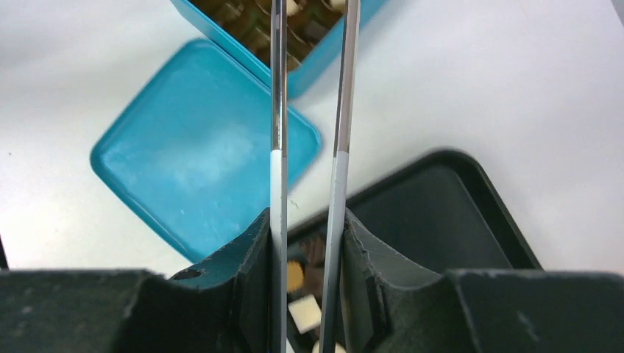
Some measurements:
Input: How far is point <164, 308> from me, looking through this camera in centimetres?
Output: Depth: 4.4 cm.
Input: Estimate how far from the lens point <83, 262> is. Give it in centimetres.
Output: Close to 32.9 cm.
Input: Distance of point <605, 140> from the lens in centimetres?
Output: 32.5 cm, roughly.
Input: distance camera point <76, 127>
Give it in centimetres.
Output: About 34.1 cm.
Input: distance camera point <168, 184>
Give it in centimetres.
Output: Looks like 33.1 cm.
